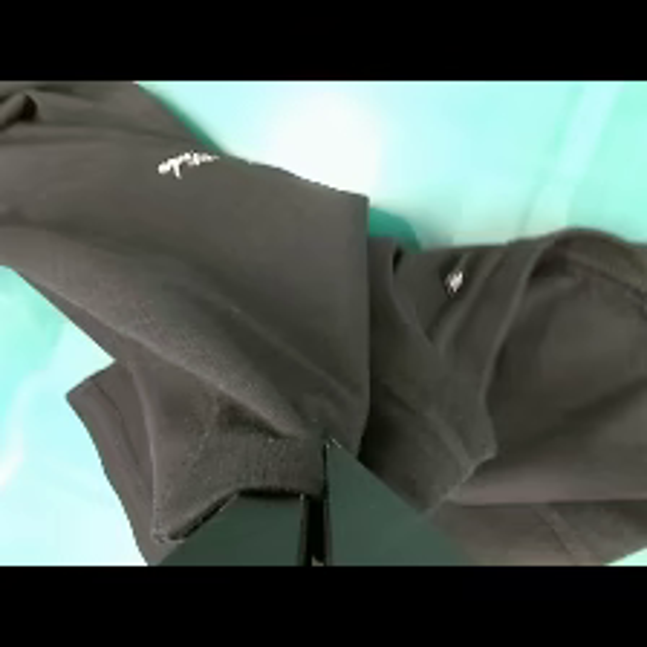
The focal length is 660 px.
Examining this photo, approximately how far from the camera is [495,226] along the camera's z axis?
298 millimetres

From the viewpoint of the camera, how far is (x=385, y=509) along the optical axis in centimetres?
12.0

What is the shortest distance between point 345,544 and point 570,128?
243 millimetres

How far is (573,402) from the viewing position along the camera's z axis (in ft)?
0.972

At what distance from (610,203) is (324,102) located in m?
0.135

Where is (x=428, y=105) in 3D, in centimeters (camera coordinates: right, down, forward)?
(6.7, -11.4, 29.8)

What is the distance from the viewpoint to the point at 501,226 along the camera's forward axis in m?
0.298

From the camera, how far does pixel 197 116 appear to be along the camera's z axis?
333 millimetres

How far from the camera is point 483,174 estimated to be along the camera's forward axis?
0.970ft

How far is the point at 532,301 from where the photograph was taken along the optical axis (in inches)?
11.64

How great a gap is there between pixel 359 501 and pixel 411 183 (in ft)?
0.709

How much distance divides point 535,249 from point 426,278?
4.7 cm

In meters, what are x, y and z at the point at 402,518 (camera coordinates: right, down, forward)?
(0.021, 0.028, 0.116)

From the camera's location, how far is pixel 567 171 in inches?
11.23

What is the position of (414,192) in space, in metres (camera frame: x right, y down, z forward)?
(0.062, -0.077, 0.306)

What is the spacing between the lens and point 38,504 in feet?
1.280

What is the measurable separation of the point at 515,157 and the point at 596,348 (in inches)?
3.58

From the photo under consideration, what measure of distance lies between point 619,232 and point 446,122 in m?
0.088

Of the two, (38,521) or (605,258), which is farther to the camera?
(38,521)

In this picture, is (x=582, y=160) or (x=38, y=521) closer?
(x=582, y=160)
